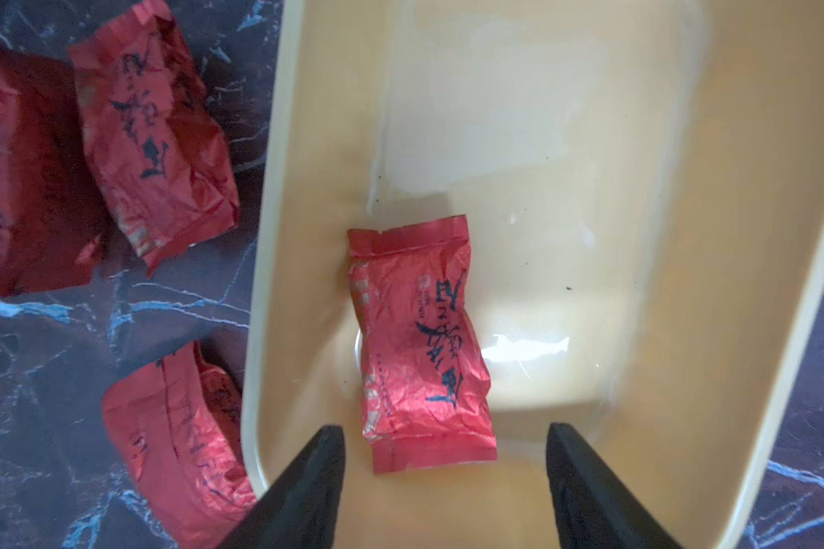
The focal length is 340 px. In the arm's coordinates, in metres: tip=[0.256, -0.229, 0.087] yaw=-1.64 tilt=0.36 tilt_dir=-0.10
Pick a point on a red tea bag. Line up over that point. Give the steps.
Red tea bag: at (427, 422)
Going straight down, the gripper lands at: (444, 372)
Gap right in the picture ~ -0.008 m
Gap up in the picture ~ -0.022 m
Picture right, in the arm's axes = (cos(yaw), sin(yaw)) = (cos(-1.64), sin(-1.64)) = (-0.069, -0.998)
Picture up, in the arm's axes = (-sin(yaw), cos(yaw)) = (0.998, -0.069)
Move = gap right * picture right + gap up * picture up = -0.008 * (-0.069, -0.998) + (-0.022) * (0.998, -0.069) = (-0.021, 0.010) m
Target = tip + move = (0.256, -0.229) + (-0.021, 0.010) = (0.235, -0.219) m
Distance to move = sqrt((-0.021)**2 + 0.010**2) = 0.023 m
Lined up before moving (within 0.02 m)? 0.023 >= 0.02, so no
